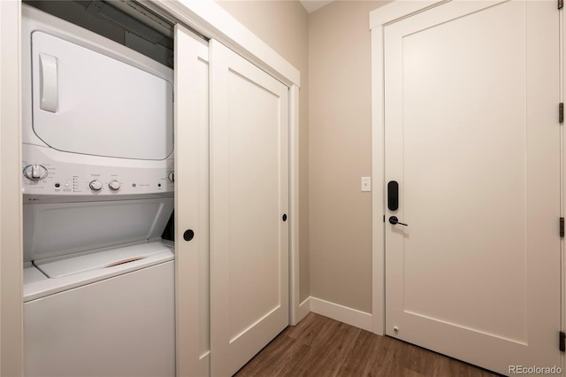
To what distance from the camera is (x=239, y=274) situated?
5.02ft

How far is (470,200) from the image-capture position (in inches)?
60.6

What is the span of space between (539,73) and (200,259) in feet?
7.12

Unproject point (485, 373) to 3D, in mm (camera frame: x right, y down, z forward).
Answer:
(1246, 1142, 1467)

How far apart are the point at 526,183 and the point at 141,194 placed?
217cm

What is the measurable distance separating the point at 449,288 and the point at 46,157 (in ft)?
7.46

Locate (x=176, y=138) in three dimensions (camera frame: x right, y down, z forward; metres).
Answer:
(-0.53, -0.25, 1.18)

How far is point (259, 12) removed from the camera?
1.62 meters

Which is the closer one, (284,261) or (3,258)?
(3,258)

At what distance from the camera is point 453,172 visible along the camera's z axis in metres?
1.59

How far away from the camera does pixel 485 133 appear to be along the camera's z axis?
4.89ft

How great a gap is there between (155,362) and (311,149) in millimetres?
1829

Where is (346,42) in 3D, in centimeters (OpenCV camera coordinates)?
(53, -121, 198)

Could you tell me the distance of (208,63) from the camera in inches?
52.5

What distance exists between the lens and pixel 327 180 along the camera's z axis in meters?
2.11

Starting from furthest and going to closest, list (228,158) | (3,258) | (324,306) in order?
(324,306) → (228,158) → (3,258)

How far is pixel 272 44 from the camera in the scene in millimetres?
1746

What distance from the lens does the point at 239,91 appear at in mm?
1519

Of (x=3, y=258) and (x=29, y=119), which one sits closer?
(x=3, y=258)

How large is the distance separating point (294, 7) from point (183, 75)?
1381mm

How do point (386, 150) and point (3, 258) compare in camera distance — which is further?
point (386, 150)

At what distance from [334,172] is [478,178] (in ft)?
3.19

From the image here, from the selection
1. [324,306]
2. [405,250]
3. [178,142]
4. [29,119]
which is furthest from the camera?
[324,306]
